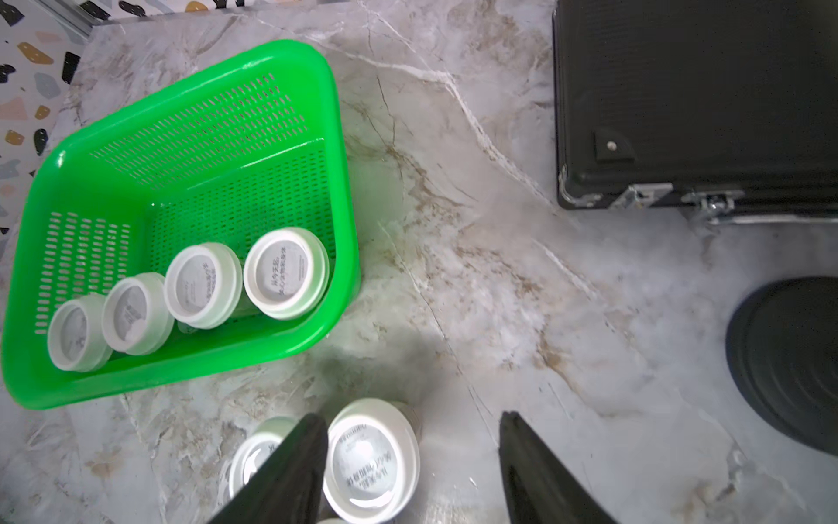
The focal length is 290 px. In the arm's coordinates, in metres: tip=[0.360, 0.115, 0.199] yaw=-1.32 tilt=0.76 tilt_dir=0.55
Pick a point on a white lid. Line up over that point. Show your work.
White lid: at (138, 321)
Going straight down, the gripper lands at: (468, 374)
Offset right in the image ≈ -0.294 m
Offset up in the image ≈ 0.040 m
Image right, in the arm's axes = (cos(yaw), sin(yaw)) = (cos(-1.32), sin(-1.32)) = (0.248, -0.969)
Image up, in the arm's axes = (-sin(yaw), cos(yaw)) = (0.969, 0.248)
Move = offset right * image right + offset up * image up = -0.294 * (0.248, -0.969) + 0.040 * (0.969, 0.248) = (-0.034, 0.295) m
New position = tip + move = (0.360, 0.115) + (-0.034, 0.295) = (0.326, 0.410) m
Distance to move = sqrt((-0.034)^2 + 0.295^2) = 0.297 m
Lined up before moving (within 0.02 m)? 0.297 >= 0.02, so no
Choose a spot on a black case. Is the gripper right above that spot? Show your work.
Black case: at (696, 88)
Going straight down, the gripper lands at: (468, 374)
Offset right in the image ≈ 0.172 m
Offset up in the image ≈ 0.188 m
Image right, in the arm's axes = (cos(yaw), sin(yaw)) = (cos(-1.32), sin(-1.32)) = (0.248, -0.969)
Image up, in the arm's axes = (-sin(yaw), cos(yaw)) = (0.969, 0.248)
Move = offset right * image right + offset up * image up = 0.172 * (0.248, -0.969) + 0.188 * (0.969, 0.248) = (0.225, -0.120) m
New position = tip + move = (0.360, 0.115) + (0.225, -0.120) = (0.585, -0.005) m
Distance to move = sqrt(0.225^2 + (-0.120)^2) = 0.255 m
Lined up (within 0.02 m)? 0.255 >= 0.02, so no
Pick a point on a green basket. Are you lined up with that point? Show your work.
Green basket: at (219, 160)
Going straight down, the gripper lands at: (468, 374)
Offset right in the image ≈ -0.294 m
Offset up in the image ≈ 0.227 m
Image right, in the arm's axes = (cos(yaw), sin(yaw)) = (cos(-1.32), sin(-1.32)) = (0.248, -0.969)
Image up, in the arm's axes = (-sin(yaw), cos(yaw)) = (0.969, 0.248)
Move = offset right * image right + offset up * image up = -0.294 * (0.248, -0.969) + 0.227 * (0.969, 0.248) = (0.147, 0.341) m
New position = tip + move = (0.360, 0.115) + (0.147, 0.341) = (0.507, 0.456) m
Distance to move = sqrt(0.147^2 + 0.341^2) = 0.371 m
Lined up (within 0.02 m)? 0.371 >= 0.02, so no
